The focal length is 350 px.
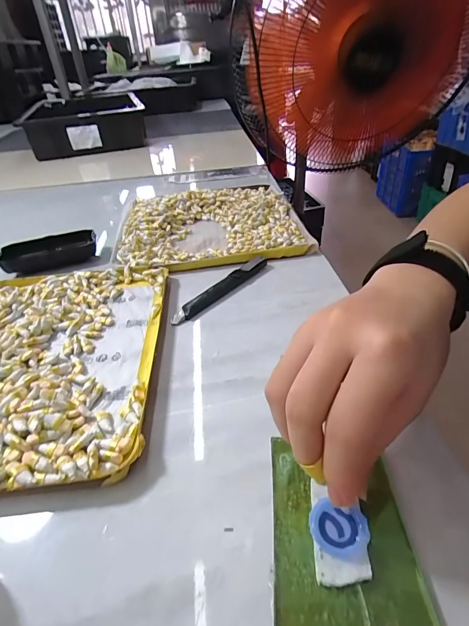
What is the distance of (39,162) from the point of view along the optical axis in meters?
0.83

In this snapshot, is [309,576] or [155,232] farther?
[155,232]

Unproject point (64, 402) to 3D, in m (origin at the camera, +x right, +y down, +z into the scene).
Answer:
(-0.119, 0.063, 0.246)

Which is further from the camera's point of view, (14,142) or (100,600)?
(14,142)

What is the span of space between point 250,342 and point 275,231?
203 millimetres

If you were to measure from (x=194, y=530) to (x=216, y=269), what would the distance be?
10.61 inches

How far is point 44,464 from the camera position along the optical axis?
20.9 centimetres

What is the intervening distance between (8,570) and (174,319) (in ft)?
0.67

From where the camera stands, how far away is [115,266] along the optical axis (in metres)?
0.39

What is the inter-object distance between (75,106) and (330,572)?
1.32 m

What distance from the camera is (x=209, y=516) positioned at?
0.19 metres

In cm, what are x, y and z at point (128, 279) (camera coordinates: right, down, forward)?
(-11.6, -3.6, 38.3)

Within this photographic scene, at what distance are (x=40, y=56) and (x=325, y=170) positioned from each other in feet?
4.32

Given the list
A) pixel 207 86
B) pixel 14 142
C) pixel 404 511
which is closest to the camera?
pixel 404 511

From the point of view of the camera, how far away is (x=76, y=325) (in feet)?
1.06

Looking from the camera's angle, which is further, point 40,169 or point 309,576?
point 40,169

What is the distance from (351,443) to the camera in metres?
0.15

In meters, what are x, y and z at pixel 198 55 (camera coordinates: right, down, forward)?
(-0.227, -1.616, 2.203)

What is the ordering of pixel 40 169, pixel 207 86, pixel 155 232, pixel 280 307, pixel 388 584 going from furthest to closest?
pixel 207 86, pixel 40 169, pixel 155 232, pixel 280 307, pixel 388 584

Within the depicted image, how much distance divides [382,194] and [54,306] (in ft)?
7.20

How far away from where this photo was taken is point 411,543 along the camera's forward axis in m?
0.17

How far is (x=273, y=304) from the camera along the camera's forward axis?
0.34 metres

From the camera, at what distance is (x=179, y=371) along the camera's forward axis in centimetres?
27.7
